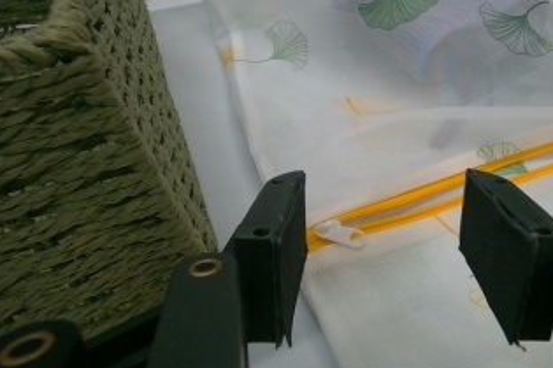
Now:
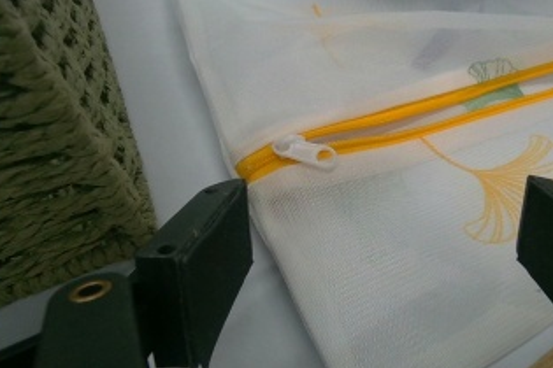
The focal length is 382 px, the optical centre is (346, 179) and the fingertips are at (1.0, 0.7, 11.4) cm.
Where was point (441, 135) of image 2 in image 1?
[452, 212]
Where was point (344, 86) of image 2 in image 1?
[373, 172]
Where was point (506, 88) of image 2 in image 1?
[512, 165]
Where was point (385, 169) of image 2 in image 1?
[405, 243]
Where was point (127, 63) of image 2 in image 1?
[200, 153]
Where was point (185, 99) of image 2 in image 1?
[246, 184]
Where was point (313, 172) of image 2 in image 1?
[347, 250]
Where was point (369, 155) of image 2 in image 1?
[392, 232]
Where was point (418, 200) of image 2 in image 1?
[432, 270]
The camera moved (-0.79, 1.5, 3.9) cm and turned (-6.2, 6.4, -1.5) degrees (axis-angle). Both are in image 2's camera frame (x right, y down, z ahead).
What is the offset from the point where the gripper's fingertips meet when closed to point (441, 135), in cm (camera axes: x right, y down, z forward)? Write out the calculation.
Same point in image 1: (452, 212)
Lens distortion: small
Corrected for the turn = (452, 212) rotated by (6.2, -6.4, 1.5) degrees = (407, 172)
Shift in y = 172 - 135 = 37 px
Pixels from centre = 172 - 179 = -7 px
Depth = (focal length × move down - pixels from centre × move ahead) / shift = (382 × 1.5 - (-7) × 3.9) / 37 = (573 - (-27.3)) / 37 = 600.3 / 37 = 16.2 cm
Right of the camera = (x - centre x) × depth / focal length = (441 - 346) × 16.2 / 382 = 4.0 cm
Down from the camera = (y - centre y) × depth / focal length = (135 - 179) × 16.2 / 382 = -1.9 cm
Offset = (right, down, depth) - fingertips = (4.0, -1.9, 16.2) - (1.0, 0.7, 11.4) = (3.0, -2.6, 4.8) cm
Between the fingers? no
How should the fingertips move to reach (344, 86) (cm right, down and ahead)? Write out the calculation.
Same point in image 1: (373, 172)
Lens distortion: small
Corrected for the turn = (373, 172) rotated by (6.2, -6.4, 1.5) degrees = (331, 131)
Shift in y = 131 - 86 = 45 px
Pixels from centre = 131 - 179 = -48 px
Depth = (focal length × move down - pixels from centre × move ahead) / shift = (382 × 1.5 - (-48) × 3.9) / 45 = (573 - (-187.2)) / 45 = 760.2 / 45 = 16.9 cm
Right of the camera = (x - centre x) × depth / focal length = (344 - 346) × 16.9 / 382 = -0.1 cm
Down from the camera = (y - centre y) × depth / focal length = (86 - 179) × 16.9 / 382 = -4.1 cm
Offset = (right, down, depth) - fingertips = (-0.1, -4.1, 16.9) - (1.0, 0.7, 11.4) = (-1.1, -4.8, 5.5) cm
Between the fingers? no
